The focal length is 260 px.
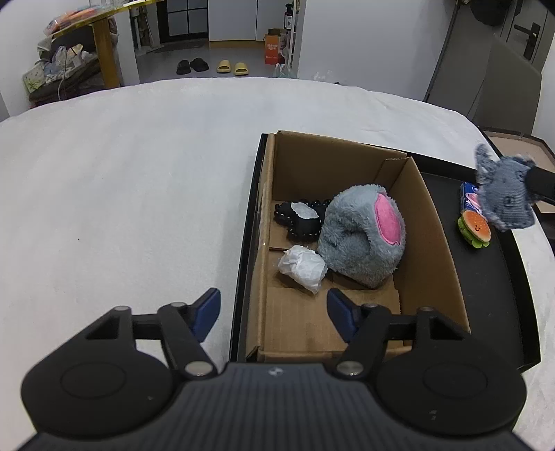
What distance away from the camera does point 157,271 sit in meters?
0.234

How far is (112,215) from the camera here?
27.3 centimetres

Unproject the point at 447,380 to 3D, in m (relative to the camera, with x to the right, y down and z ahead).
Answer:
(0.043, 0.037, 0.045)

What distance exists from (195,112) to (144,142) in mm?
114

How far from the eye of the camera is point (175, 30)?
205.3 cm

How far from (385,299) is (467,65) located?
140.7cm

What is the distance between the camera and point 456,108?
1.019 metres

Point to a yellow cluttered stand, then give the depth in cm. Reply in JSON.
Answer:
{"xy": [101, 51], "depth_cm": 65.0}

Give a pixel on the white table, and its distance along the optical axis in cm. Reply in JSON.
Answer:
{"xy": [122, 208], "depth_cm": 28.0}

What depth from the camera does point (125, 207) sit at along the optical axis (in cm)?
28.1

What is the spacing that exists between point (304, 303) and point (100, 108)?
0.586 meters

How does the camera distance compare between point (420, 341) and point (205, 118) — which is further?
point (205, 118)

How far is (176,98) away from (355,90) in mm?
405

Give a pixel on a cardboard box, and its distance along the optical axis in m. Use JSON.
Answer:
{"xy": [423, 221], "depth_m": 0.196}

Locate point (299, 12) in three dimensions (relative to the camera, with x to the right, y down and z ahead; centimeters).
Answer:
(13.7, -114.6, 101.6)

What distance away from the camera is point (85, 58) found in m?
0.806

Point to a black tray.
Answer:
(513, 297)

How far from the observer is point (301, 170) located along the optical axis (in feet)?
0.813

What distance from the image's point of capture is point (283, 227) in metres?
0.255

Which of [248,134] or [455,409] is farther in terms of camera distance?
[248,134]

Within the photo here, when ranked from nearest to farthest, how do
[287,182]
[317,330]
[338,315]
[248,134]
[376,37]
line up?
[338,315]
[317,330]
[287,182]
[248,134]
[376,37]
